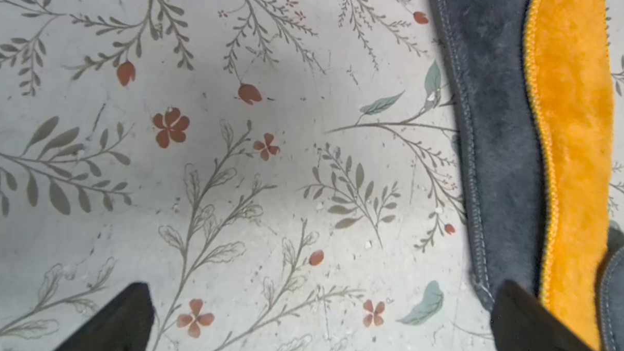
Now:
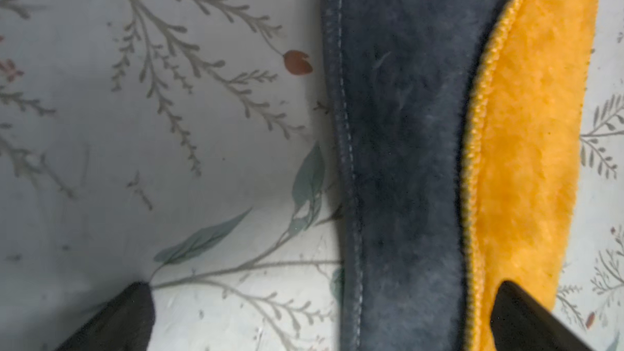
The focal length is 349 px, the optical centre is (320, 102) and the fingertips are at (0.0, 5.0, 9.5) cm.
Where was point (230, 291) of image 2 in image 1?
[397, 135]
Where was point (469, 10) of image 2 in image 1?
out of view
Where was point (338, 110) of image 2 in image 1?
[446, 38]
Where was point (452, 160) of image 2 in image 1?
[518, 69]
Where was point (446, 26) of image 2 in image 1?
out of view
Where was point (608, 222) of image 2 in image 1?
out of view
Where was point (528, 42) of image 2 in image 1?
[555, 3]
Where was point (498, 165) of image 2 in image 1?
[548, 70]
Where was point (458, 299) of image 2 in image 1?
[536, 157]
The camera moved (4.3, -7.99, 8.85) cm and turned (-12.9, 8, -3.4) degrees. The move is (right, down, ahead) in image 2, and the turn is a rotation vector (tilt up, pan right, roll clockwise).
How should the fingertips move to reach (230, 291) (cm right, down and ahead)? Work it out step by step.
In image 1: (397, 135)
Lens distortion: small
Corrected for the turn = (397, 135) rotated by (12.9, -8, 3.4) degrees = (347, 59)
Parallax in y = 59 - 291 = -232 px
Pixels from centre = 59 - 102 = -43 px
Depth = (focal length * move down - pixels from centre * move ahead) / parallax = (349 * (-7.99) - (-43) * 8.85) / (-232) = (-2788.51 - (-380.55)) / (-232) = -2407.96 / (-232) = 10.4 cm
Right of the camera ≈ -2.7 cm
Down from the camera ≈ 5.3 cm
Offset = (right, down, depth) - fingertips = (-2.7, 5.3, 10.4) - (0.0, 5.0, 9.5) = (-2.7, 0.3, 0.9) cm
Would the fingertips close on that exact spot? maybe
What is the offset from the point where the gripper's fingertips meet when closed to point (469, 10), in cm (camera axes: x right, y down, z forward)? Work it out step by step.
In image 1: out of view, so can't triangulate
Depth ≈ 13.2 cm
Right of the camera ≈ 5.6 cm
Down from the camera ≈ -3.3 cm
Offset = (right, down, depth) - fingertips = (5.6, -3.3, 13.2) - (0.0, 5.0, 9.5) = (5.6, -8.3, 3.7) cm
Would the fingertips close on that exact spot? no
